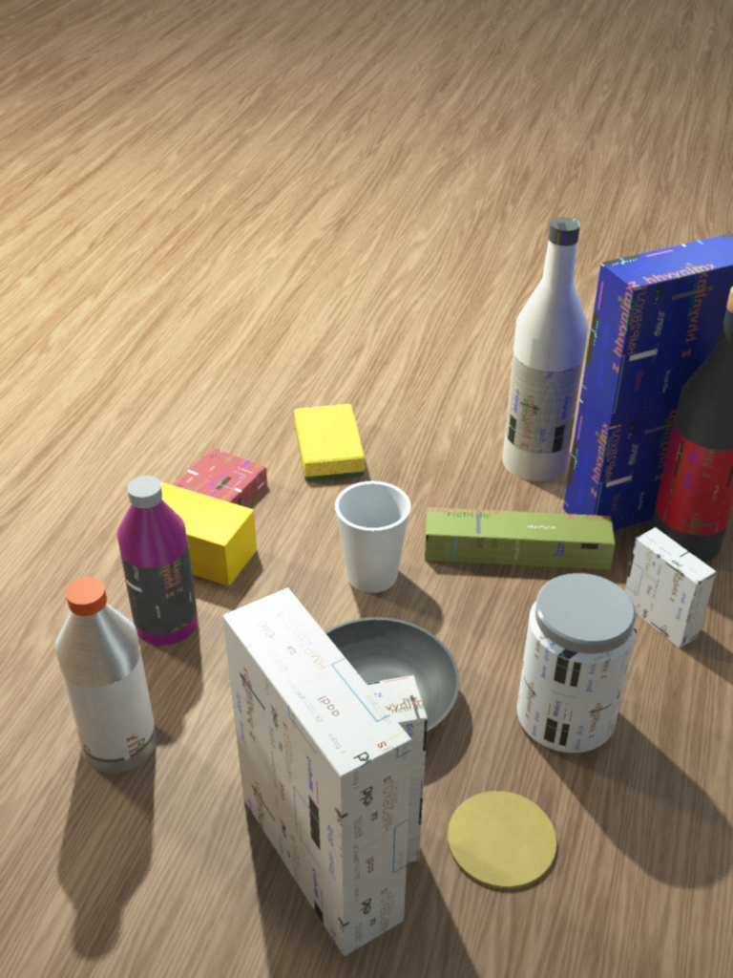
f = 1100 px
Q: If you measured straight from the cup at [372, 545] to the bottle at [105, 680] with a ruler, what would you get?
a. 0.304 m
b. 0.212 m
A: a.
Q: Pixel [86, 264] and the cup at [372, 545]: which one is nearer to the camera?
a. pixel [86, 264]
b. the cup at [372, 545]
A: b.
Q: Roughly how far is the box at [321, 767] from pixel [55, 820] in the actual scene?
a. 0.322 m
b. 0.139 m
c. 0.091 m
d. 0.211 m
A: a.
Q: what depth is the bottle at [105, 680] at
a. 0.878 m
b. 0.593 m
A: a.
